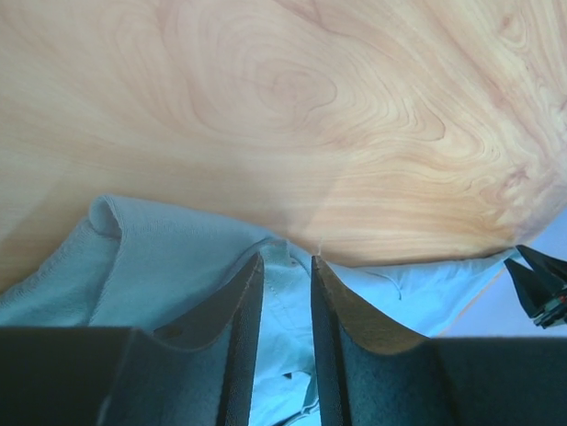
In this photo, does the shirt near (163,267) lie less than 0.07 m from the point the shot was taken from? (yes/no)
No

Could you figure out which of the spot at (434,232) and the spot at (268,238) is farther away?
spot at (434,232)

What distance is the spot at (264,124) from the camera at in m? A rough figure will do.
0.11

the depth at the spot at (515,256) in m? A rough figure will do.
0.52

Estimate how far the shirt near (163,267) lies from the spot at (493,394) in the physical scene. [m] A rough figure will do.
0.10

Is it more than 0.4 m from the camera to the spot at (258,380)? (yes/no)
No

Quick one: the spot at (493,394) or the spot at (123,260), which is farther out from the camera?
spot at (123,260)

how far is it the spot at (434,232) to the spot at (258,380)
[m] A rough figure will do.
0.16

